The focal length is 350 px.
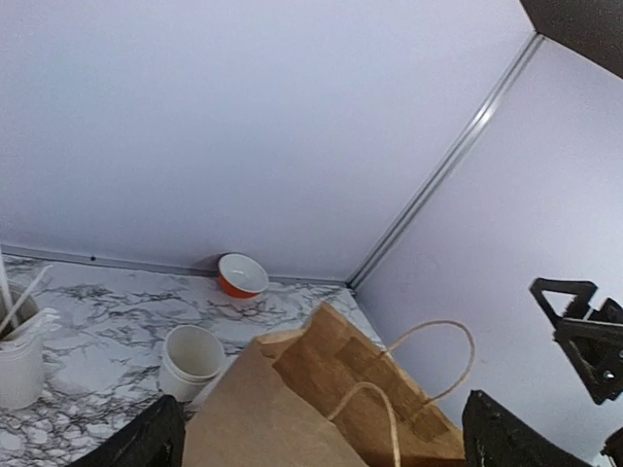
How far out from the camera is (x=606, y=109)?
580 millimetres

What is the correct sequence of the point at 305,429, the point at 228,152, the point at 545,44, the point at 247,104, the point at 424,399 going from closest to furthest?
the point at 305,429 → the point at 424,399 → the point at 247,104 → the point at 228,152 → the point at 545,44

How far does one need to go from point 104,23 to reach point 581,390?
111.6cm

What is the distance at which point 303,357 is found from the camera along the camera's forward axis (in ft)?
1.305

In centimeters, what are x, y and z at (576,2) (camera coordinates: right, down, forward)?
(55.0, -48.6, 46.7)

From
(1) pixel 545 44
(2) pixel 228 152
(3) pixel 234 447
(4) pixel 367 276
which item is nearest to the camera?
(3) pixel 234 447

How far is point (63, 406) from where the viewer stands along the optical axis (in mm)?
363

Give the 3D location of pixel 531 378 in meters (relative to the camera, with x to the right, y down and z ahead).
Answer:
(0.509, 0.336, 0.647)

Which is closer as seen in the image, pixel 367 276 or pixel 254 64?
pixel 254 64

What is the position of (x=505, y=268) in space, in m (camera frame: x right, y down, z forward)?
(0.469, 0.086, 0.753)

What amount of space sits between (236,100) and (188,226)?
279 mm

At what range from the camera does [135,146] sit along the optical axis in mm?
528

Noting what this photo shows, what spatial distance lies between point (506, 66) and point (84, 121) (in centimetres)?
98.2

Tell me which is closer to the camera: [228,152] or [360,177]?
[228,152]

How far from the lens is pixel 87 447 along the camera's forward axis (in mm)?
340

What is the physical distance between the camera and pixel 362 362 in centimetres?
36.4

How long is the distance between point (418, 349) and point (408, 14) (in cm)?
82.7

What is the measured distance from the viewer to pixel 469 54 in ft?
2.278

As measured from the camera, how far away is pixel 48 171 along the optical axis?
470mm

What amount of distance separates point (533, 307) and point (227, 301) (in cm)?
69.9

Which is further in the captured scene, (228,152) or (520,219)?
(520,219)

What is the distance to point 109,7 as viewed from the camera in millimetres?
366

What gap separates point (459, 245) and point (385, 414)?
61.4 cm
